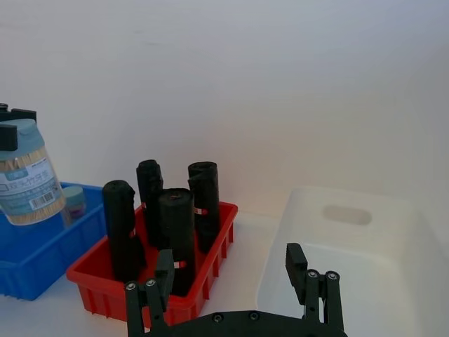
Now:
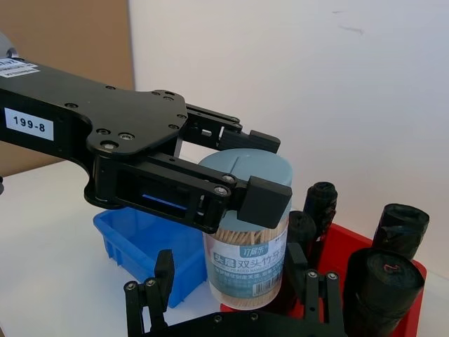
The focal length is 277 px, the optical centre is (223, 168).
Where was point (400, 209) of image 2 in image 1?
[199, 164]
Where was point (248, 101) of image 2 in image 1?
[93, 113]
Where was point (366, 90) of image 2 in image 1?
[177, 88]
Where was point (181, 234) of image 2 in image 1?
[44, 243]
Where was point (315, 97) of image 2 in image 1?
[144, 100]
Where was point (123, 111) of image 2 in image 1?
out of view
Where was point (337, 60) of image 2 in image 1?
[151, 68]
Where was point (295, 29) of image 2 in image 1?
[114, 47]
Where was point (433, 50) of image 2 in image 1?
[207, 53]
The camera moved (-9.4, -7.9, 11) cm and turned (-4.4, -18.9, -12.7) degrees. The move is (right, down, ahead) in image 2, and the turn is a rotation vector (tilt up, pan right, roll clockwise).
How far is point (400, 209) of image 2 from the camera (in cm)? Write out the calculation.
Match in image 1: (199, 164)
Lens distortion: small
With the camera's turn undone = (199, 164) rotated by (4.4, 18.9, 12.7) degrees = (295, 147)
Shift in x = 295 - 400 = -105 px
Pixels from centre = 295 - 223 = 72 px
Depth = (focal length · move right - pixels from centre · move ahead) / shift = (277 · (-9.4) - 72 · 11) / (-105) = (-2603.8 - 792) / (-105) = -3395.8 / (-105) = 32.3 cm
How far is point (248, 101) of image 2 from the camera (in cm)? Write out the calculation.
Match in image 1: (93, 113)
Lens distortion: small
With the camera's turn undone = (93, 113) rotated by (4.4, 18.9, 12.7) degrees = (207, 80)
Shift in x = 207 - 248 = -41 px
Pixels from centre = 207 - 223 = -16 px
Depth = (focal length · move right - pixels from centre · move ahead) / shift = (277 · (-9.4) - (-16) · 11) / (-41) = (-2603.8 - (-176)) / (-41) = -2427.8 / (-41) = 59.2 cm
